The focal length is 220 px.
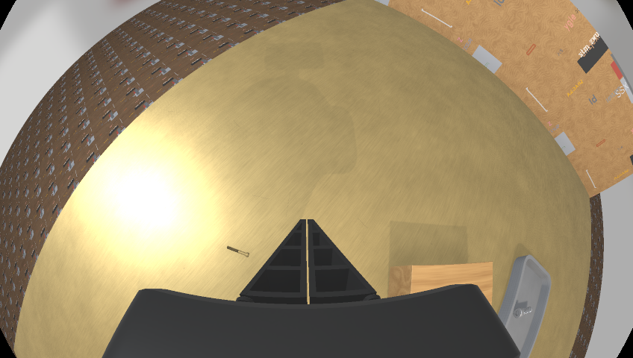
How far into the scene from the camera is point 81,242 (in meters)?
0.16

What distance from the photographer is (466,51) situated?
0.41 m

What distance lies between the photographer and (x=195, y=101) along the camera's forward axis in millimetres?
253

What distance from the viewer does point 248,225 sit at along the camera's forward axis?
19.8 centimetres

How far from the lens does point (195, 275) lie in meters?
0.17

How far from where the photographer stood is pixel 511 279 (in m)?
0.19

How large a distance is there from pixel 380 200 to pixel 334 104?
13.4 cm

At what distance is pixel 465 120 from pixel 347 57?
22.2 centimetres

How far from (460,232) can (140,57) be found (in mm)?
2726

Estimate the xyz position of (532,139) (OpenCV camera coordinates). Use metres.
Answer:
(0.494, -0.091, 0.316)

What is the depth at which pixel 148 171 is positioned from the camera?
0.21m

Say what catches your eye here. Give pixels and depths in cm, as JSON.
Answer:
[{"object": "tray", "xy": [524, 300], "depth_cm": 17.6}, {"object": "block", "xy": [440, 277], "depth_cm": 15.0}, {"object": "bolt", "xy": [238, 251], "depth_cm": 18.4}]

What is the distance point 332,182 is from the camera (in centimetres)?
22.5

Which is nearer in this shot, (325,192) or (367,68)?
(325,192)

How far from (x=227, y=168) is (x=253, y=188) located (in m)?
0.04

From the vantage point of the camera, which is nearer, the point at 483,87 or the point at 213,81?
the point at 213,81

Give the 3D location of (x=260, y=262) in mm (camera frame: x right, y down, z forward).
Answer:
(-51, 77, 186)

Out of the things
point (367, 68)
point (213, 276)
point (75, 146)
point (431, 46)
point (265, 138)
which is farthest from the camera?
point (75, 146)
